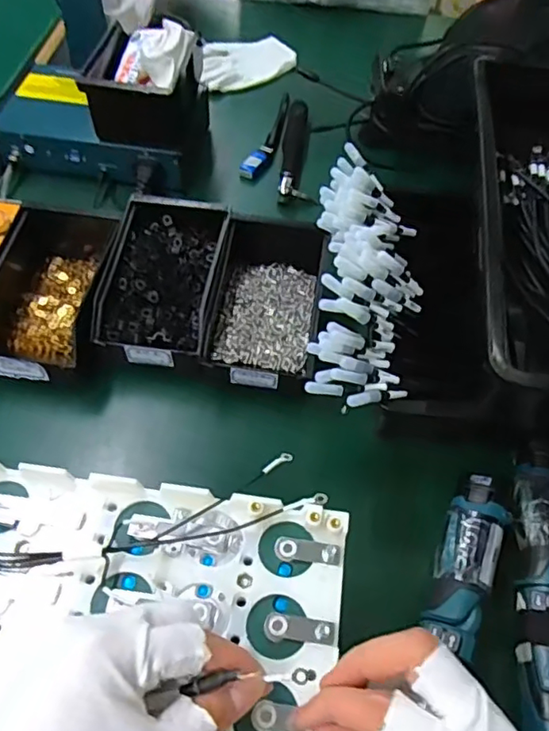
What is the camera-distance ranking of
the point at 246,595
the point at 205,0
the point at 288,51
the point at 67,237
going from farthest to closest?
the point at 205,0, the point at 288,51, the point at 67,237, the point at 246,595

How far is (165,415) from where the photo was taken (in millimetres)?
568

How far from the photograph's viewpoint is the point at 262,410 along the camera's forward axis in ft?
1.86

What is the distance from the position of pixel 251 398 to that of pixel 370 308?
15.8 centimetres

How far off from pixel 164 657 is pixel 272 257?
0.46m

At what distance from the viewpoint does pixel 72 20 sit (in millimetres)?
788

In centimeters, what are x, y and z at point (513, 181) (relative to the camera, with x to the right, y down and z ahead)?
(25.1, -19.3, 60.9)

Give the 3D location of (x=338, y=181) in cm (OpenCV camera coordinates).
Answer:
(6.1, -17.6, 55.8)

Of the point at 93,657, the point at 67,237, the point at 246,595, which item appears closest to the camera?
the point at 93,657

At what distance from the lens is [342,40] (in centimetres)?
98.6

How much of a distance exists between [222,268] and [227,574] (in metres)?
0.32

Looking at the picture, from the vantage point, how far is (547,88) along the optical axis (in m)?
0.73

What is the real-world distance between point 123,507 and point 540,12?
2.356 feet

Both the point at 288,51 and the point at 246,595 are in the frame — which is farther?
the point at 288,51

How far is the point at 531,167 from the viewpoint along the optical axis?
0.62 meters

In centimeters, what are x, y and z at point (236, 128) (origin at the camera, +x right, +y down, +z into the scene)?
(-5.1, -32.3, 79.8)

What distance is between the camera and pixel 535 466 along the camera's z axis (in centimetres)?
49.1

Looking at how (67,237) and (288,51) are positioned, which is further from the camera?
(288,51)

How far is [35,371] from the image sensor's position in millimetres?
532

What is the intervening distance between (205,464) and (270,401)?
93mm

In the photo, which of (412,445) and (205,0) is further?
(205,0)

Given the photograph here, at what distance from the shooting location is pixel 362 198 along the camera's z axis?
53.6 cm

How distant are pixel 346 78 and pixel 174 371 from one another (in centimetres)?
62.3
